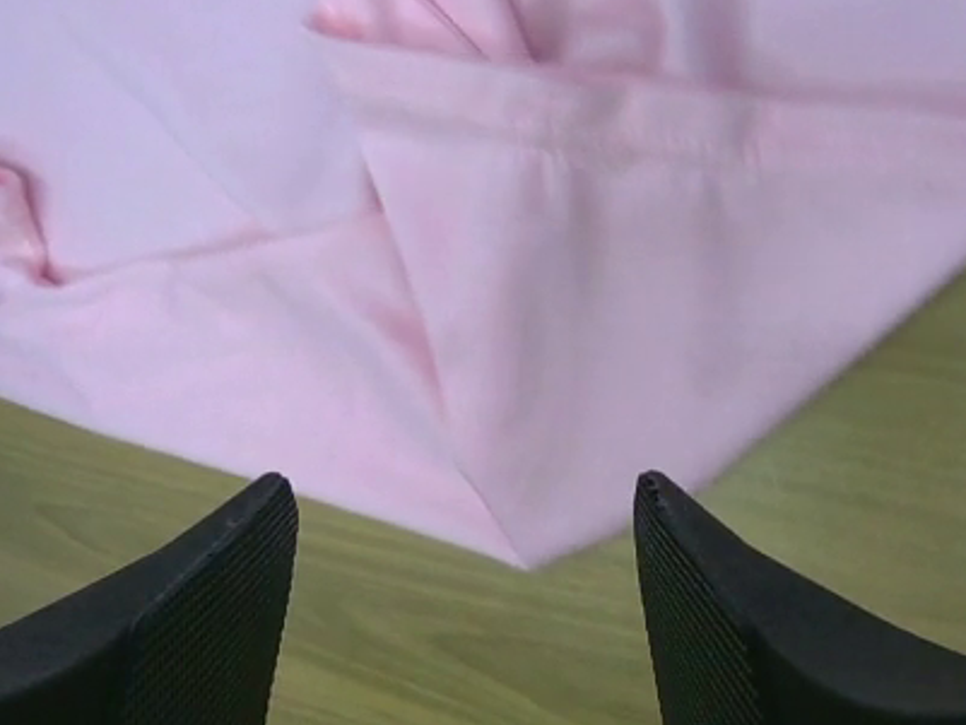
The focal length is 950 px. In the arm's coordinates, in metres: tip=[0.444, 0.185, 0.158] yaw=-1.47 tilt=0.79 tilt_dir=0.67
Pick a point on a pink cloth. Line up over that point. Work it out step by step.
Pink cloth: pixel (446, 155)
Where the gripper would land: (709, 336)
Error right in the picture ≈ -0.068 m
Error up in the picture ≈ 0.051 m
Picture right, in the arm's axes = (cos(yaw), sin(yaw)) = (cos(-1.47), sin(-1.47)) = (0.101, -0.995)
Picture up, in the arm's axes = (-sin(yaw), cos(yaw)) = (0.995, 0.101)
Move = error right × picture right + error up × picture up = -0.068 × (0.101, -0.995) + 0.051 × (0.995, 0.101) = (0.044, 0.073) m
Goal = tip + move = (0.444, 0.185) + (0.044, 0.073) = (0.488, 0.258) m
Length of the move = √(0.044² + 0.073²) = 0.085 m
Lined up to begin with (within 0.02 m)? 0.085 ≥ 0.02, so no
